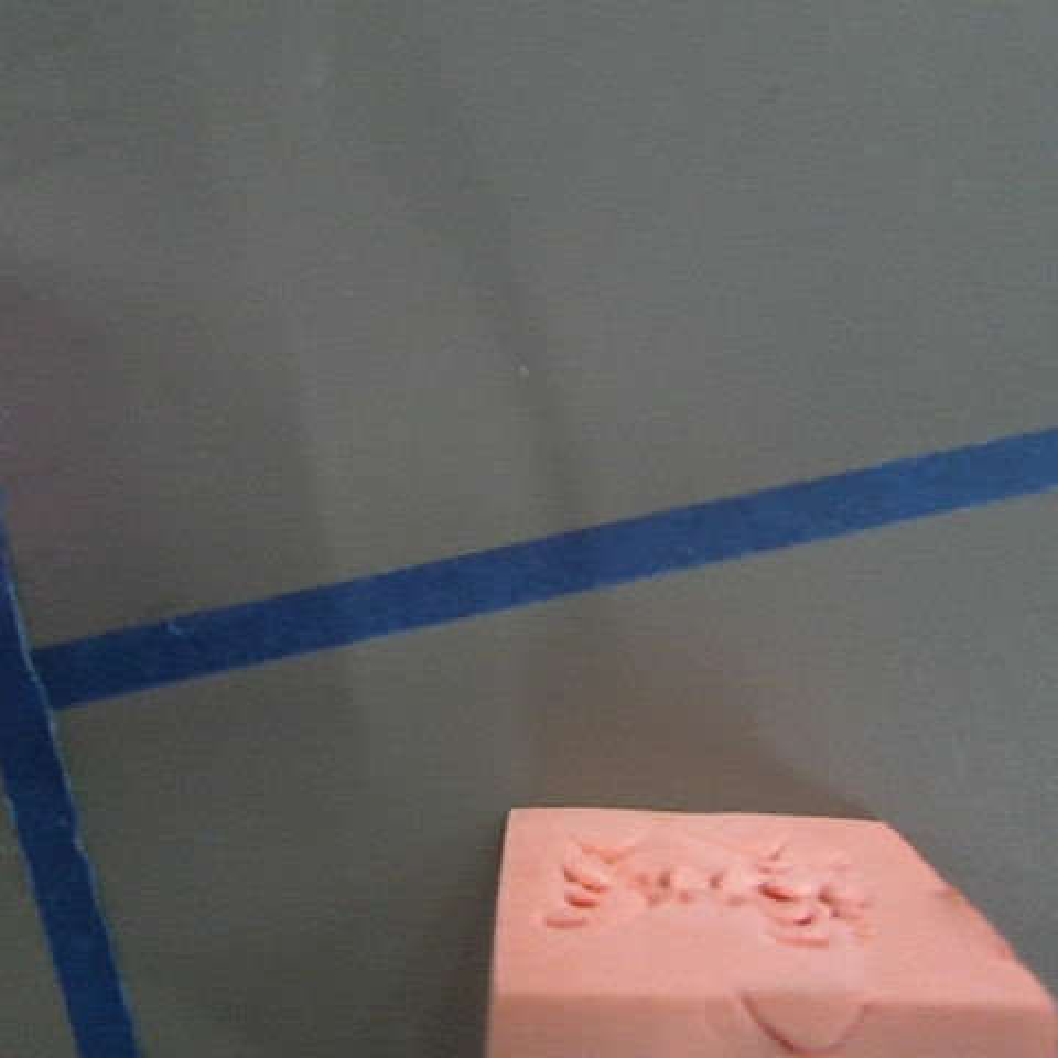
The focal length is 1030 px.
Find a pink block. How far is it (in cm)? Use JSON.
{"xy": [657, 935], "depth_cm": 12.1}
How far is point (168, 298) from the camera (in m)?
0.155
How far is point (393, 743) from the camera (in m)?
0.162
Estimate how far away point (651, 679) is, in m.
0.165
